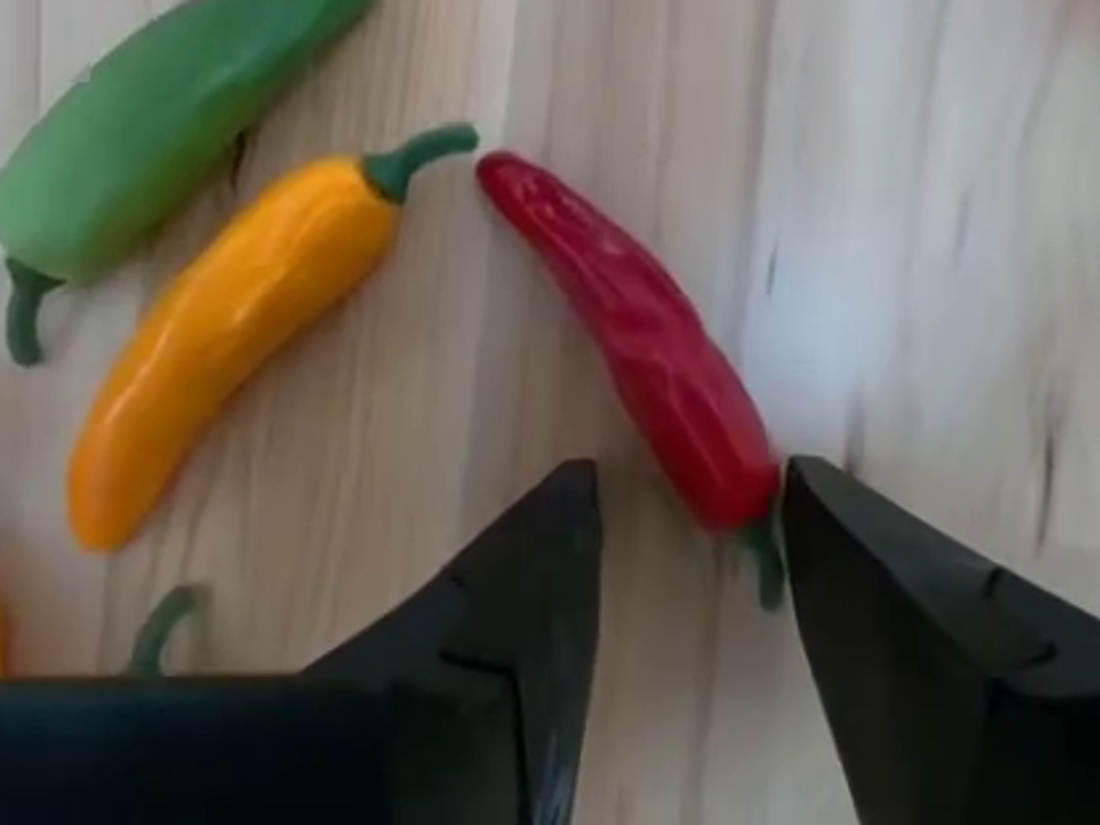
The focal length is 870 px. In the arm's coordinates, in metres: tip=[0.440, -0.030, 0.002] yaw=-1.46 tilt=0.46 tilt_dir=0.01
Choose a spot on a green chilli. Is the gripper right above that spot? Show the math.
Green chilli: at (157, 107)
Where the gripper would land: (691, 498)
Error right in the image: about -0.064 m
Error up in the image: about 0.046 m
Image right, in the arm's axes = (cos(yaw), sin(yaw)) = (cos(-1.46), sin(-1.46)) = (0.111, -0.994)
Image up, in the arm's axes = (-sin(yaw), cos(yaw)) = (0.994, 0.111)
Move = error right * image right + error up * image up = -0.064 * (0.111, -0.994) + 0.046 * (0.994, 0.111) = (0.039, 0.069) m
Target = tip + move = (0.440, -0.030) + (0.039, 0.069) = (0.479, 0.039) m
Length of the move = sqrt(0.039^2 + 0.069^2) = 0.079 m
Lined up (within 0.02 m)? 0.079 >= 0.02, so no
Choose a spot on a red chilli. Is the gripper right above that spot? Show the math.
Red chilli: at (640, 340)
Where the gripper would land: (691, 498)
Error right in the image: about -0.007 m
Error up in the image: about 0.019 m
Image right, in the arm's axes = (cos(yaw), sin(yaw)) = (cos(-1.46), sin(-1.46)) = (0.111, -0.994)
Image up, in the arm's axes = (-sin(yaw), cos(yaw)) = (0.994, 0.111)
Move = error right * image right + error up * image up = -0.007 * (0.111, -0.994) + 0.019 * (0.994, 0.111) = (0.018, 0.009) m
Target = tip + move = (0.440, -0.030) + (0.018, 0.009) = (0.458, -0.021) m
Length of the move = sqrt(0.018^2 + 0.009^2) = 0.02012 m
Lined up (within 0.02 m)? 0.02012 >= 0.02, so no
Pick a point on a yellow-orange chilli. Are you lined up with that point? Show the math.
Yellow-orange chilli: at (239, 335)
Where the gripper would land: (691, 498)
Error right in the image: about -0.053 m
Error up in the image: about 0.019 m
Image right, in the arm's axes = (cos(yaw), sin(yaw)) = (cos(-1.46), sin(-1.46)) = (0.111, -0.994)
Image up, in the arm's axes = (-sin(yaw), cos(yaw)) = (0.994, 0.111)
Move = error right * image right + error up * image up = -0.053 * (0.111, -0.994) + 0.019 * (0.994, 0.111) = (0.013, 0.055) m
Target = tip + move = (0.440, -0.030) + (0.013, 0.055) = (0.453, 0.025) m
Length of the move = sqrt(0.013^2 + 0.055^2) = 0.057 m
Lined up (within 0.02 m)? 0.057 >= 0.02, so no
